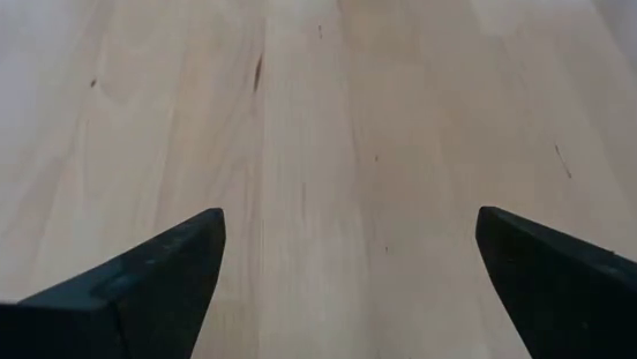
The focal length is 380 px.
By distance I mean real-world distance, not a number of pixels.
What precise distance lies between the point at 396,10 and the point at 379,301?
18.7 centimetres

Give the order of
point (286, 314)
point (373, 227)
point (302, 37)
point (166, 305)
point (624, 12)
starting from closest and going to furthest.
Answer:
1. point (166, 305)
2. point (286, 314)
3. point (373, 227)
4. point (302, 37)
5. point (624, 12)

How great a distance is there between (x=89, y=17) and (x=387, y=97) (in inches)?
7.28

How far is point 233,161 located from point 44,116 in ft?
0.329

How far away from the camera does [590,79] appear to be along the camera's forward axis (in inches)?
9.25

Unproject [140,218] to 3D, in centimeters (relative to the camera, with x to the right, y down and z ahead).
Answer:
(-8.0, 1.8, 16.7)

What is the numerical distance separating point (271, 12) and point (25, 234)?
18.0 centimetres

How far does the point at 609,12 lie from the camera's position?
0.268 m

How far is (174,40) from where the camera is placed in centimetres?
21.8

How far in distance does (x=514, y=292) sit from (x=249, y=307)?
0.102 meters

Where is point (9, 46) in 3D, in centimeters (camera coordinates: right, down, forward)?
(-17.4, -7.5, 20.5)

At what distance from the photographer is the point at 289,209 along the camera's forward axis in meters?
0.176

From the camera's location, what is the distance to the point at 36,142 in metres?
0.179

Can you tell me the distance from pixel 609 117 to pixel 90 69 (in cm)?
30.0

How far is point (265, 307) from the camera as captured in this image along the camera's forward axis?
15.6 cm

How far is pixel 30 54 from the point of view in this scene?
0.667 feet

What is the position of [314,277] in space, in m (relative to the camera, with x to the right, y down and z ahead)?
(-0.002, 0.042, 0.163)

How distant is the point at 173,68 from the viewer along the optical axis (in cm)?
20.8

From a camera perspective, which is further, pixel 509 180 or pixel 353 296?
pixel 509 180

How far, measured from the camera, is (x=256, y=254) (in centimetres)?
16.6

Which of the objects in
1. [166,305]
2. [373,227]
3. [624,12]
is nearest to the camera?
[166,305]

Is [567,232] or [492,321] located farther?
[567,232]

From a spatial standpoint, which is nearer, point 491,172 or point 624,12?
point 491,172
